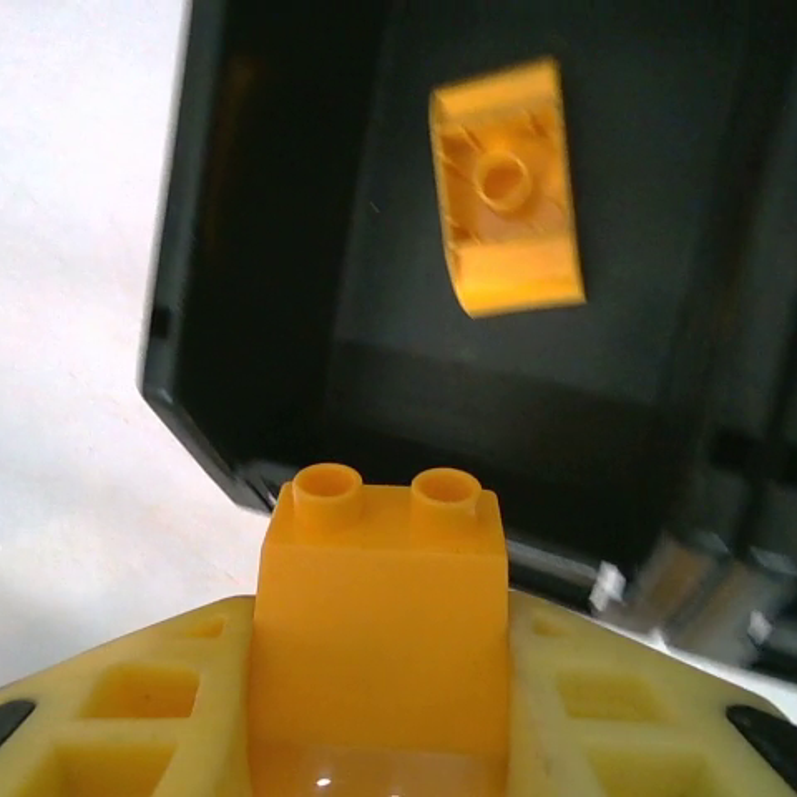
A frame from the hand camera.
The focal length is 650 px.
The yellow-orange lego located at (498, 145) is approximately 3.2cm in width.
End to end, the yellow-orange lego located at (498, 145) spans about 6.0cm.
The yellow-orange lego located at (498, 145) is at a depth of 16.5cm.
